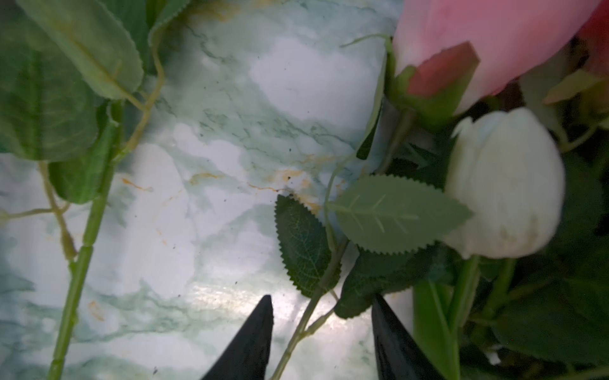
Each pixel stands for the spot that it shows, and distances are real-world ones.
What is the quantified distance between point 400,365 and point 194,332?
0.384ft

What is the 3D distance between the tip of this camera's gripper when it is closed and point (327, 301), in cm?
3.1

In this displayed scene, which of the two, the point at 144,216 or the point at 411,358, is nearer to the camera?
the point at 411,358

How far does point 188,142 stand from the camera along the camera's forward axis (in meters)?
0.115

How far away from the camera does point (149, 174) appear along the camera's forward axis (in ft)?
0.378

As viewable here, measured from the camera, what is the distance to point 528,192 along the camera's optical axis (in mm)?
58

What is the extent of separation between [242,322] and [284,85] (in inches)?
5.01

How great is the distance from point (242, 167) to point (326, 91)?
0.060 m

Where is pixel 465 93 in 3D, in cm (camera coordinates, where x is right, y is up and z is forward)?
(5.5, 3.2, 7.9)

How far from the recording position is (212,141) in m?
0.115

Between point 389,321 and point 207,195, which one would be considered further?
point 207,195

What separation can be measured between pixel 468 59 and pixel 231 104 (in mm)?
105

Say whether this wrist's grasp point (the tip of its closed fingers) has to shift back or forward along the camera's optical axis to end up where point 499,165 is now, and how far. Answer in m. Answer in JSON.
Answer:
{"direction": "back", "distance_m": 0.036}

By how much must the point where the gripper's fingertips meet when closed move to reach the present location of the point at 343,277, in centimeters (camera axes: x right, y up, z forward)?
(1.5, 0.2, 2.5)

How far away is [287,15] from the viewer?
113 mm

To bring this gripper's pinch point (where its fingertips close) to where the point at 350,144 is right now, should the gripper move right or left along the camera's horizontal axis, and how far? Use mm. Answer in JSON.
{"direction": "right", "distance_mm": 18}

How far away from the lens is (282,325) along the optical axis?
0.405 ft

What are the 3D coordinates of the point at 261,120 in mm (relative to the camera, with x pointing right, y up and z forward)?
(-30, 33, 116)

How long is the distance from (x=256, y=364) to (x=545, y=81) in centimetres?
14.8

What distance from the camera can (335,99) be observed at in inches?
4.59

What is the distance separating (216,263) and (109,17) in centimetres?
10.9

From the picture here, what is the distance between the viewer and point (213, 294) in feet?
0.397

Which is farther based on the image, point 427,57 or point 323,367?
point 323,367

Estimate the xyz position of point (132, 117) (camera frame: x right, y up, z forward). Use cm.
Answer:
(-9.5, 3.3, 10.9)

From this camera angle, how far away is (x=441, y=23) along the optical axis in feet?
0.231
